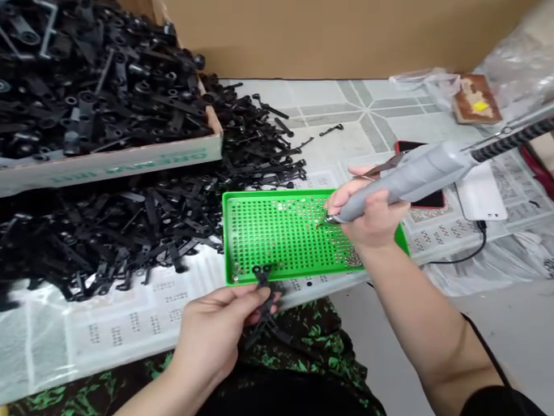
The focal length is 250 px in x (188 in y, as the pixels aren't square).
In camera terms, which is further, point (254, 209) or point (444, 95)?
point (444, 95)

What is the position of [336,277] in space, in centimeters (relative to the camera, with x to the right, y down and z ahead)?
(8.5, 12.8, 35.7)

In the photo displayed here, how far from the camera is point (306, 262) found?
1.143 feet

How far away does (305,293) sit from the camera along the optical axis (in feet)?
1.12

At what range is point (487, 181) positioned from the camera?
396 millimetres

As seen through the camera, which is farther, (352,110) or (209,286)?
(352,110)

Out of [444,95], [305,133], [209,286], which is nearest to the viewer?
[209,286]

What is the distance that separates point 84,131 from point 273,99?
31.8 cm

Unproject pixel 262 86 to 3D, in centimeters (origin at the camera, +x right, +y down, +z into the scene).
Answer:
(-2.5, -28.7, 43.2)

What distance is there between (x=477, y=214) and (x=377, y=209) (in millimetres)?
298

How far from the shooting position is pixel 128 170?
0.23 meters

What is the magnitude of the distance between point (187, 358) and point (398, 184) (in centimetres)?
26.8

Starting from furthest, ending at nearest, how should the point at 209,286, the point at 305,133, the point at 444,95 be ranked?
the point at 444,95 → the point at 305,133 → the point at 209,286

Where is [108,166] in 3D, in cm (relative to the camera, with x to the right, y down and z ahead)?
(-13.1, -4.4, 21.1)

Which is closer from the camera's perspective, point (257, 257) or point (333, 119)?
point (257, 257)

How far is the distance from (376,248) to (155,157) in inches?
9.54

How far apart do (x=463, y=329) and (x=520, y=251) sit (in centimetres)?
61.2

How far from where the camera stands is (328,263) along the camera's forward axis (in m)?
0.35

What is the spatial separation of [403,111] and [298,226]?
38.2cm

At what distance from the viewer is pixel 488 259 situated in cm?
74.2

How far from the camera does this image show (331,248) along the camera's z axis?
0.36m

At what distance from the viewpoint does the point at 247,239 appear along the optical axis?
34.8cm

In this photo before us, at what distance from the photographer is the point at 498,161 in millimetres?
457
